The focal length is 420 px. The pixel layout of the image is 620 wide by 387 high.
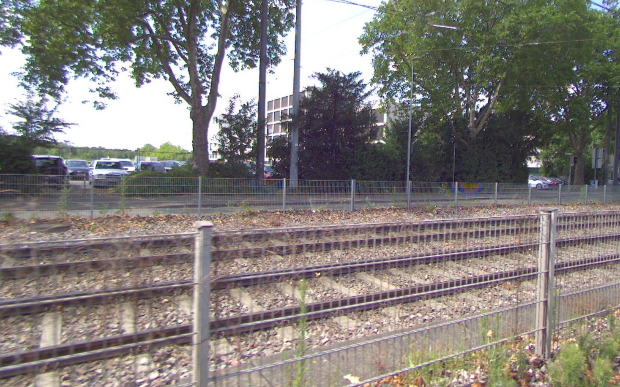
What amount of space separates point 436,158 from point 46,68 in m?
25.1

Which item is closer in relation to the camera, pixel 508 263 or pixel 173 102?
pixel 508 263

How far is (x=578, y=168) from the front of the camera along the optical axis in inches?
1567

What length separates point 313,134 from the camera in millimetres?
25323

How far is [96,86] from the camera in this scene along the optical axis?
1912 centimetres

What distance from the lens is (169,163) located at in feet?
77.3

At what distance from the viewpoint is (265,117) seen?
2271 centimetres

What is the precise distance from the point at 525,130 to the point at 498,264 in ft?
106

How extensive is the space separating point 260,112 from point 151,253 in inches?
642

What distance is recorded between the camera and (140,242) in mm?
8124

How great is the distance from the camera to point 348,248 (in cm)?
855

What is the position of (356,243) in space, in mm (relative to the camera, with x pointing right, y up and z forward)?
(987, -1005, 8686)

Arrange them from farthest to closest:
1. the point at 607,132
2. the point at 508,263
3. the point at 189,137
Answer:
1. the point at 607,132
2. the point at 189,137
3. the point at 508,263

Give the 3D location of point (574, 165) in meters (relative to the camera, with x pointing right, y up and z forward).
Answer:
(26.18, 2.64, 39.94)

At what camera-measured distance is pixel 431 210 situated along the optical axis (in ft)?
49.1

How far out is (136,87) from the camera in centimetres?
2793

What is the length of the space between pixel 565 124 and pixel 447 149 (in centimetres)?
1663

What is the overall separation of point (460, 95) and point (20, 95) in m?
28.7

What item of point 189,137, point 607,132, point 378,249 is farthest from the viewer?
point 607,132

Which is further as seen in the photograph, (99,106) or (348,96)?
(348,96)

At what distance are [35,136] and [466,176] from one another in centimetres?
2700

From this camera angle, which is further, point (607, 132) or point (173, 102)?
point (607, 132)

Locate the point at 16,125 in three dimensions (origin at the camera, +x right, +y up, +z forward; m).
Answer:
(-11.93, 2.70, 17.48)
